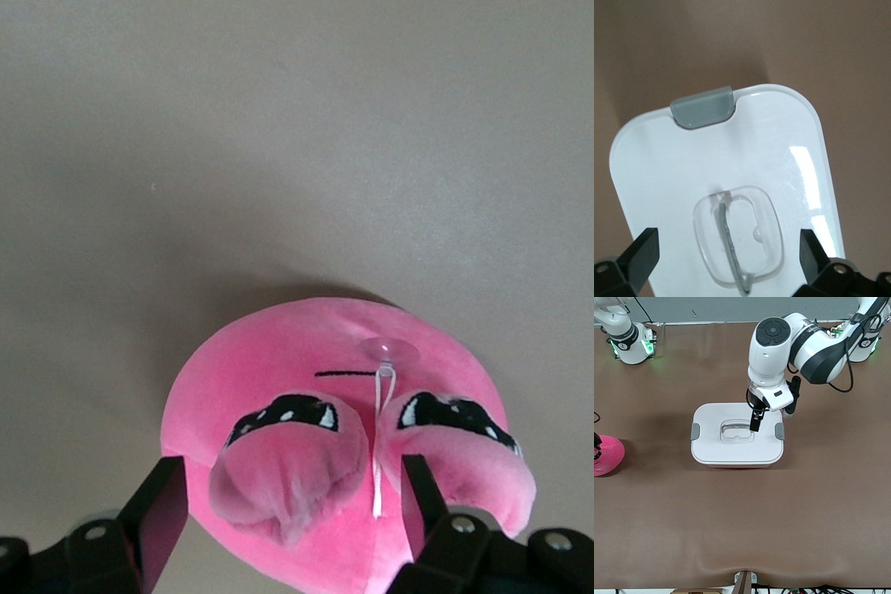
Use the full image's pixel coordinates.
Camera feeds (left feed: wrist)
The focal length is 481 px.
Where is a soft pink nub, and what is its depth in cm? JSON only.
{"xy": [288, 477], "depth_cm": 14.1}
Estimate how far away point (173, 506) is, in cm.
14.3
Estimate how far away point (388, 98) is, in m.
0.284
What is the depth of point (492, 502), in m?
0.144
